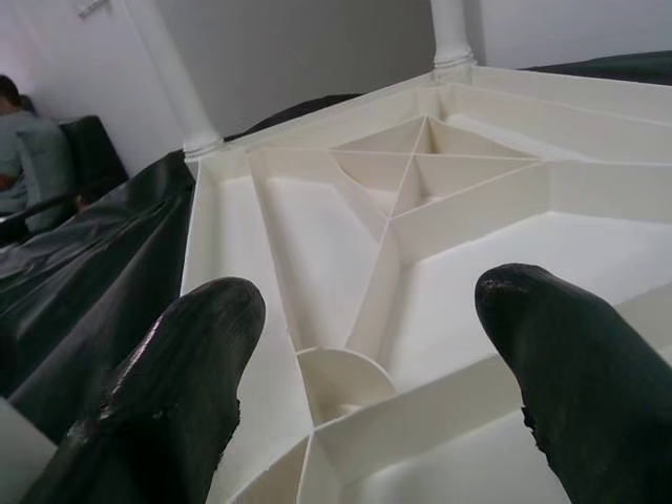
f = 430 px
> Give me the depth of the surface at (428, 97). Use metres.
About 0.476 metres.
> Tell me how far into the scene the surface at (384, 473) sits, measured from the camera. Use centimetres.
About 13.9 centimetres.
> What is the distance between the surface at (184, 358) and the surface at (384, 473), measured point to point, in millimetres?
About 101 millimetres.
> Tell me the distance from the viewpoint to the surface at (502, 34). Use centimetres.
About 49.7 centimetres.
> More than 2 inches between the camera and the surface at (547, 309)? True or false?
True.
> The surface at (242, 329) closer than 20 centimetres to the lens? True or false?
True.
